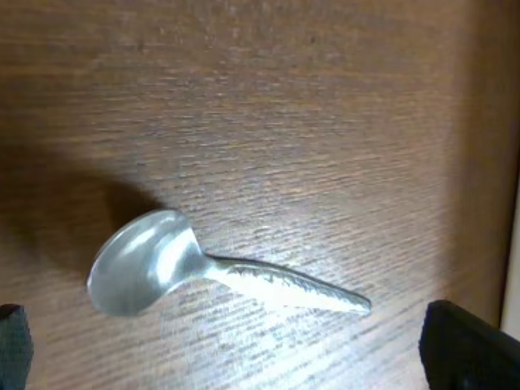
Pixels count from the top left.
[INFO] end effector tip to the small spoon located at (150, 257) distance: 1 in.
